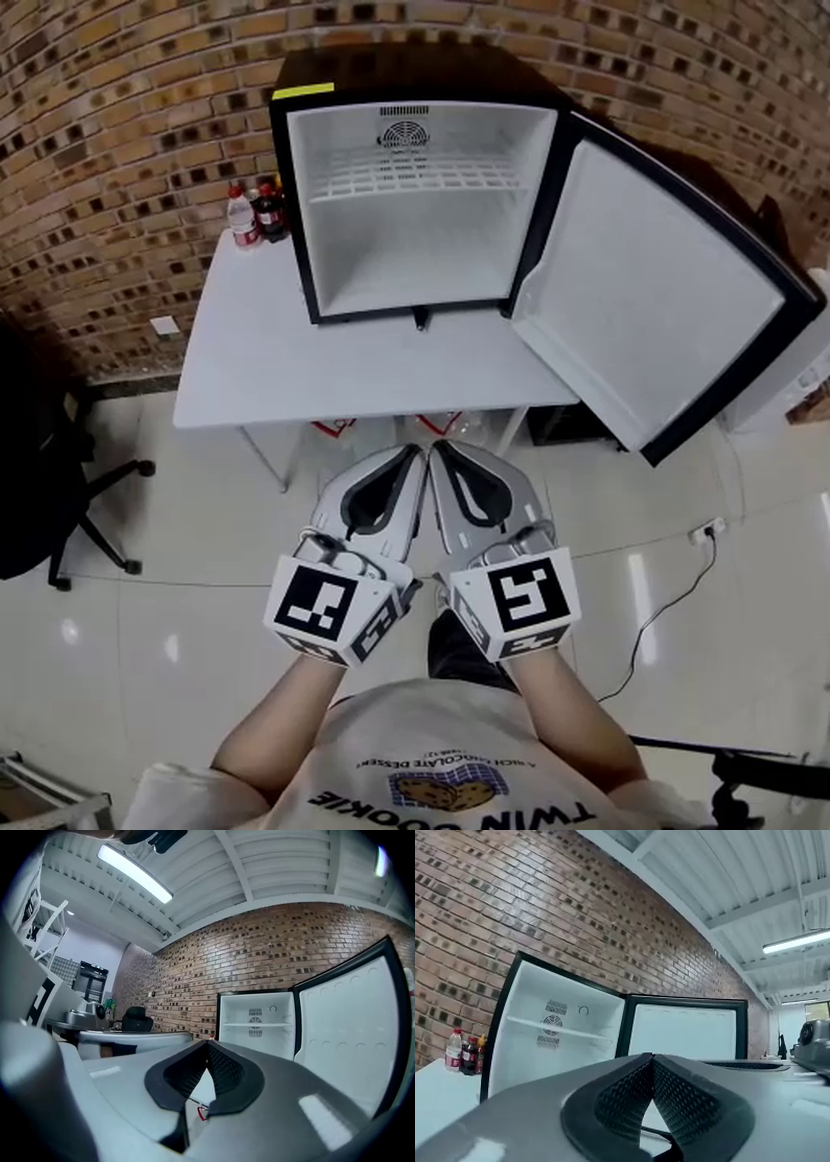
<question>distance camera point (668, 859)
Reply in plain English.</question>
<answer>I'd estimate 133.3 centimeters.</answer>
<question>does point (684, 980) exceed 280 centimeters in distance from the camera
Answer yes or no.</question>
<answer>no</answer>
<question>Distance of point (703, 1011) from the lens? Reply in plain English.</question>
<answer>Estimated at 45.1 centimeters.</answer>
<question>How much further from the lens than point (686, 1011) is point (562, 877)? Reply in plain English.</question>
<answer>By about 37.8 centimeters.</answer>
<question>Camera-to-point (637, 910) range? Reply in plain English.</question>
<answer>The depth is 119.6 centimeters.</answer>
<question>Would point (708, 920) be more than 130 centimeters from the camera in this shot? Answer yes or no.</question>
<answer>yes</answer>
